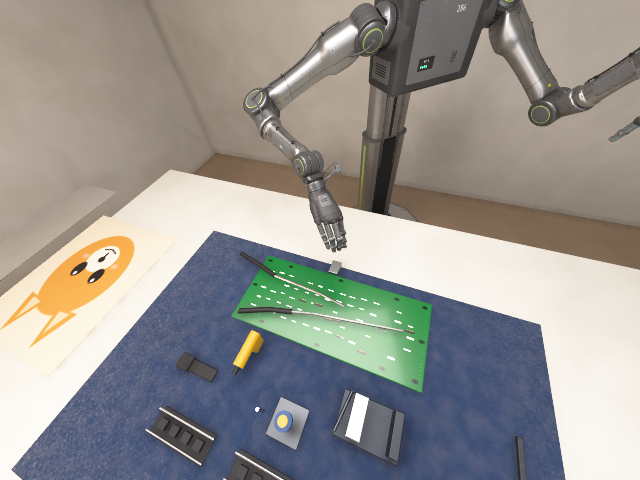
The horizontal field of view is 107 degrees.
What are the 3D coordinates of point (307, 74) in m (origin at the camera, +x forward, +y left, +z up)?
(0.809, 0.042, 0.559)

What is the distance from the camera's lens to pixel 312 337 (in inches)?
33.21

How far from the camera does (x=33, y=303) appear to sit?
1.02 meters

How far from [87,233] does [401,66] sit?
1680 millimetres

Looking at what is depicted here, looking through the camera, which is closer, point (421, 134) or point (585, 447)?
point (585, 447)

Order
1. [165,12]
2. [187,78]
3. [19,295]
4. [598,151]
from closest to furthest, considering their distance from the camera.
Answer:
[19,295], [598,151], [165,12], [187,78]

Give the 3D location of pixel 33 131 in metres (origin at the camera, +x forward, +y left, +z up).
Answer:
(1.601, 1.916, 0.725)

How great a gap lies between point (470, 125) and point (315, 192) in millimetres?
1744

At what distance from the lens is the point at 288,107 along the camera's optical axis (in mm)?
2264

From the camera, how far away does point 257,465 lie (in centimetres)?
63.5

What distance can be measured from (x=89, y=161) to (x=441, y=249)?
2619 mm

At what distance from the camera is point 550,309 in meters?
0.86

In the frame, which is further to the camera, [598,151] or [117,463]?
[598,151]

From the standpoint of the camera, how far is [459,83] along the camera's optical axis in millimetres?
1662

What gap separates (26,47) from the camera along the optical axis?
58.62 inches

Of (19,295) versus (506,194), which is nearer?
(19,295)

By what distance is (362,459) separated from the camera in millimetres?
644

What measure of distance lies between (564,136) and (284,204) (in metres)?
2.00

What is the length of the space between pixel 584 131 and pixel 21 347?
3.20 metres

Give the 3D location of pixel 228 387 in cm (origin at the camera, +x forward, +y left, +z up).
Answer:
(77.3, 29.5, -47.6)

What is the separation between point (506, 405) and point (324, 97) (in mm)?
2254

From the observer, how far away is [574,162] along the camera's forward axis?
69.33 inches

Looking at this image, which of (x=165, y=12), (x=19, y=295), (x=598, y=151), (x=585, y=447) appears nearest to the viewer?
(x=585, y=447)
